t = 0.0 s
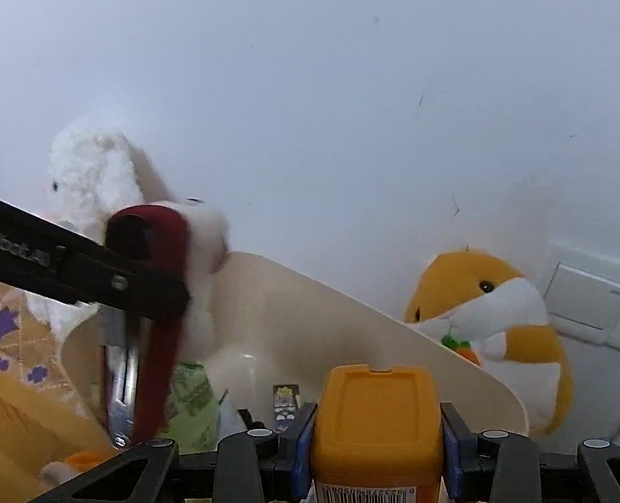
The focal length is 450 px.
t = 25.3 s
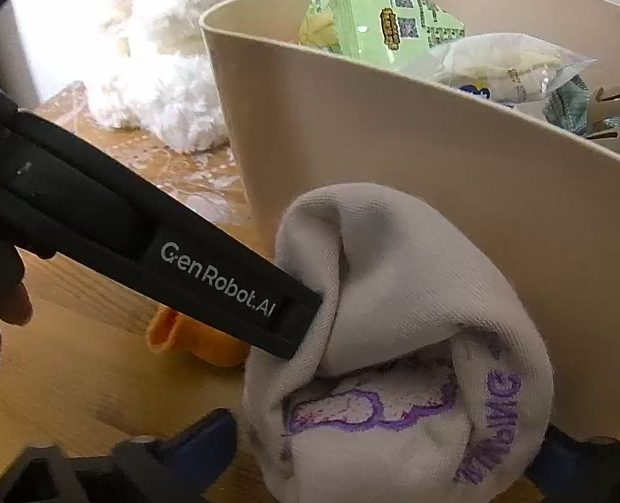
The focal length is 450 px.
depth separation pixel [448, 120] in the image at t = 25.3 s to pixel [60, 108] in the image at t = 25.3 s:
0.31 meters
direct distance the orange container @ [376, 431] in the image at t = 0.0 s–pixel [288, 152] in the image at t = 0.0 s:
0.30 meters
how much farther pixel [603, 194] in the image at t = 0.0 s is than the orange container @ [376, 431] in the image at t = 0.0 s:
0.20 meters
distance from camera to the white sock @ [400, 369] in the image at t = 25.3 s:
0.09 meters
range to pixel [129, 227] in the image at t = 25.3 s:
0.09 meters
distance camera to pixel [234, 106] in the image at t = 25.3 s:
0.15 meters
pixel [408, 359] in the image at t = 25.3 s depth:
0.09 meters
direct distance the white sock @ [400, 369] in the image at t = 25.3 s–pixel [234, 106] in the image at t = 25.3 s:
0.10 meters
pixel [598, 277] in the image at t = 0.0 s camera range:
0.32 meters
